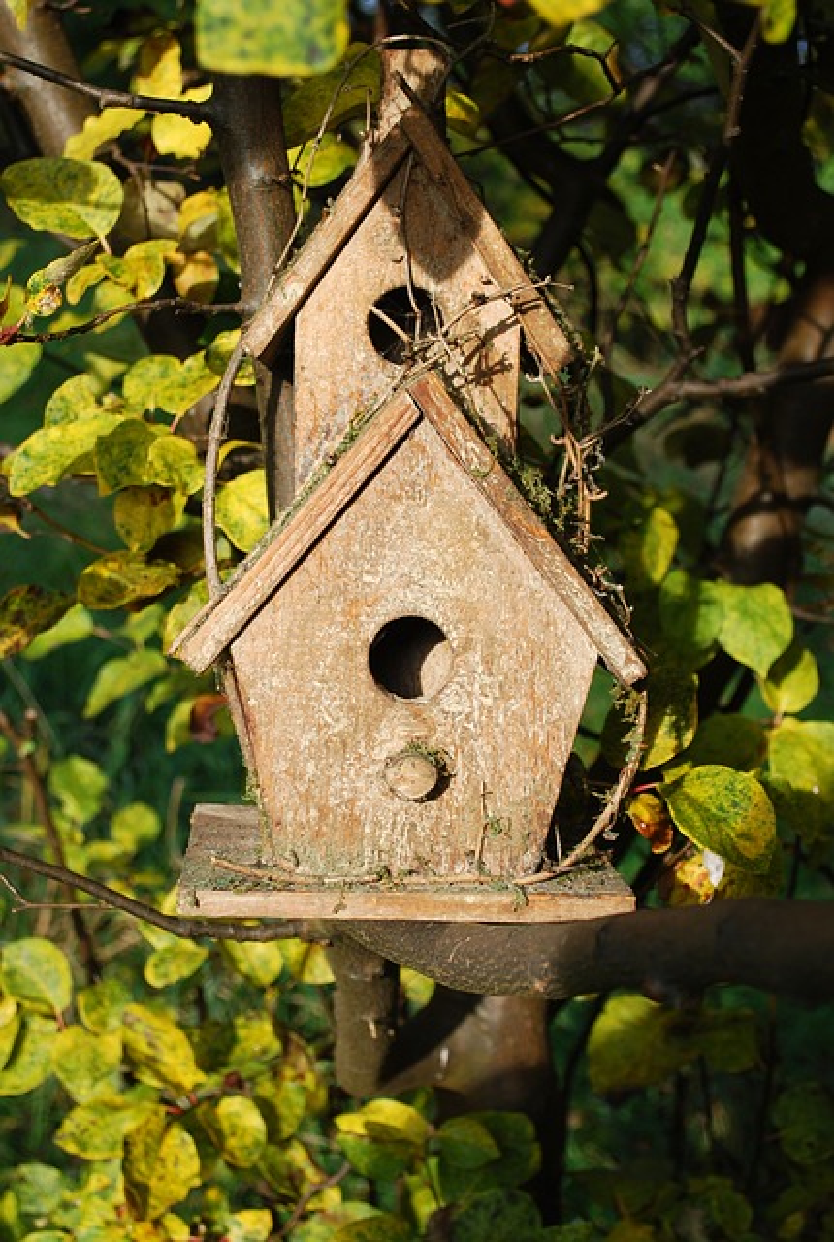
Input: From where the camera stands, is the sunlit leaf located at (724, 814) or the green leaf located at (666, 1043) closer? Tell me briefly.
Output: Closer: the sunlit leaf
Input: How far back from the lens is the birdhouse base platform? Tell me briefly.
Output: I'd estimate 29.5 in.
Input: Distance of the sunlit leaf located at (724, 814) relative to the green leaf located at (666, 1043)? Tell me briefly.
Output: My estimate is 10.1 in.
